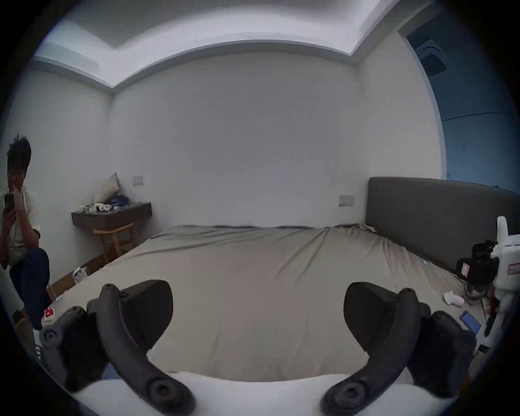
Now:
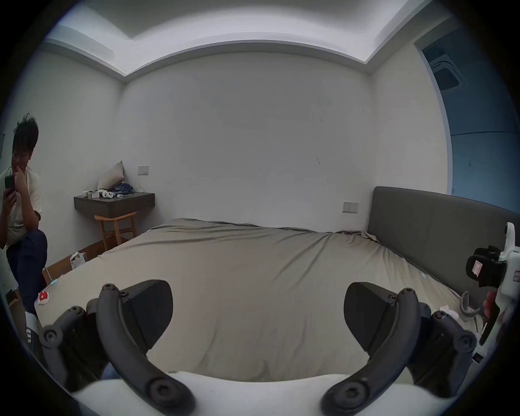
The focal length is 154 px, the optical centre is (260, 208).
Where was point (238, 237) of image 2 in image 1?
[236, 239]
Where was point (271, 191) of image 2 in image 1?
[265, 191]
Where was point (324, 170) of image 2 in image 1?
[317, 165]
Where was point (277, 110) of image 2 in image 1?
[265, 110]
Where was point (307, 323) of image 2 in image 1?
[309, 320]
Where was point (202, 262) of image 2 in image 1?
[202, 267]
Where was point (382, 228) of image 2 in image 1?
[380, 218]
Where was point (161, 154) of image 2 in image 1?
[154, 163]
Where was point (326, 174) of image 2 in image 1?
[319, 169]
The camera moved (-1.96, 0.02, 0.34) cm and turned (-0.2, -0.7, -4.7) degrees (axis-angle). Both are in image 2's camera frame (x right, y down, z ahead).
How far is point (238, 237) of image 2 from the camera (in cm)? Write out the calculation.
In image 1: (236, 239)
Lens distortion: small
With the camera's turn undone = (236, 239) rotated by (0.2, 0.7, 4.7) degrees = (236, 236)
Shift in x = 236 − 238 = -2 px, too small to triangulate
Depth ≈ 110.8 cm
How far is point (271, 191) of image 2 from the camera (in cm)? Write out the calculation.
In image 1: (265, 191)
Lens distortion: small
With the camera's turn undone = (265, 191) rotated by (0.2, 0.7, 4.7) degrees = (268, 191)
Shift in x = 268 − 271 = -3 px, too small to triangulate
Depth ≈ 134.8 cm
